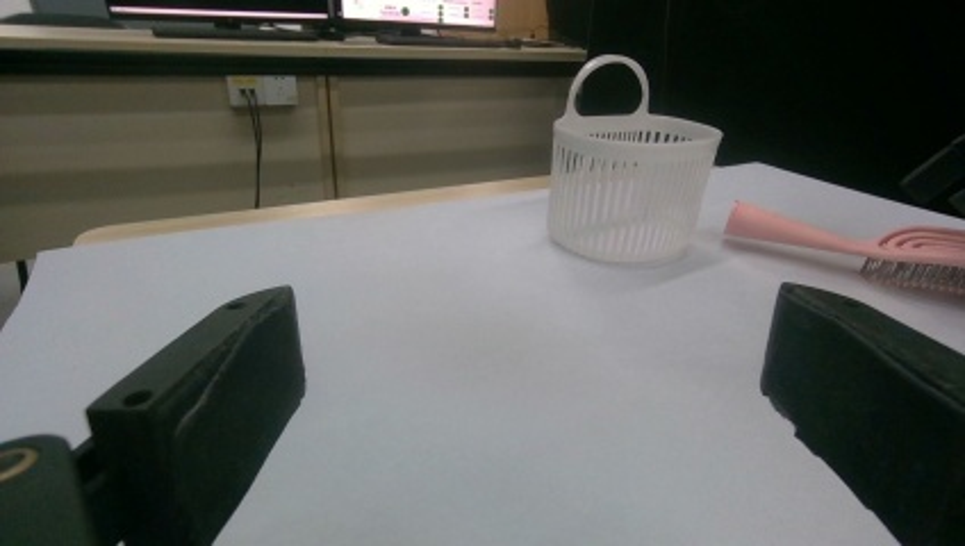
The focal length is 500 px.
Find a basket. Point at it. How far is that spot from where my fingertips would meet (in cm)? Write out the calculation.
Where the fingertips would meet: pixel (525, 305), depth: about 11.4 cm
Basket: pixel (631, 160), depth: about 33.4 cm
Ahead = object depth - fingertip depth = 33.4 - 11.4 = 22.0 cm
Right of the fingertips: about 9.0 cm
Down from the fingertips: about -8.4 cm
Straight-line distance = sqrt(ahead^2 + right^2 + down^2) = sqrt(22.0^2 + 9.0^2 + (-8.4)^2) = 25.2 cm
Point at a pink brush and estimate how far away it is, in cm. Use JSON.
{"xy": [916, 255], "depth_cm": 34.9}
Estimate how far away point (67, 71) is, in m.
1.101
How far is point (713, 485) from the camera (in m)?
0.202
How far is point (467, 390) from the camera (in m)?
0.245
